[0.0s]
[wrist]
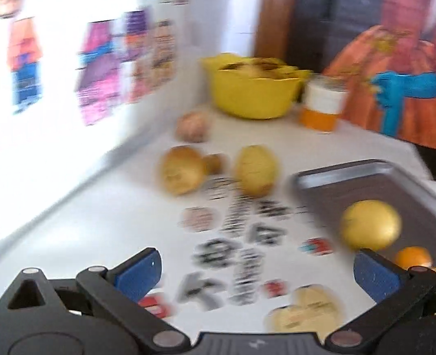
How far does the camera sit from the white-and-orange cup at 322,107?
53.2 cm
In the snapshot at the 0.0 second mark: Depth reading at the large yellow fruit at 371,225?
26.1 cm
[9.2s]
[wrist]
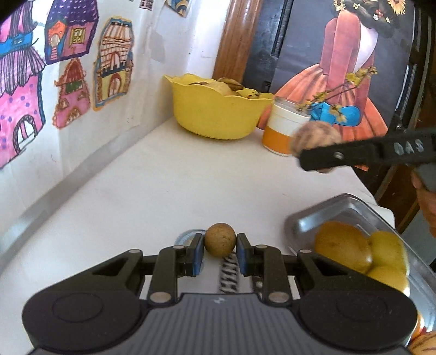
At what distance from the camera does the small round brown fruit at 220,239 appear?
13.7 cm
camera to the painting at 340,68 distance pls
54.5 cm
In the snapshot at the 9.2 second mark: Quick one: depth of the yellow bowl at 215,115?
30.8 cm
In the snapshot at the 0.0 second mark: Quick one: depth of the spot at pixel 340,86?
51.4 cm
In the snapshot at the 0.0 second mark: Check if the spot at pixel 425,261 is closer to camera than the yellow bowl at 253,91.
Yes
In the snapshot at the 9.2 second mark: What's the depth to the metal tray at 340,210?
25.5 cm
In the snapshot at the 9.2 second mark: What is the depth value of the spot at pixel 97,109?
16.5 cm
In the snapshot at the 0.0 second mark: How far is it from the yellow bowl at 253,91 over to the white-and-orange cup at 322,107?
13.8 cm
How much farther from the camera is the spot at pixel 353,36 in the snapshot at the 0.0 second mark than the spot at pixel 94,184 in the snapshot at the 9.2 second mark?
56.0 cm
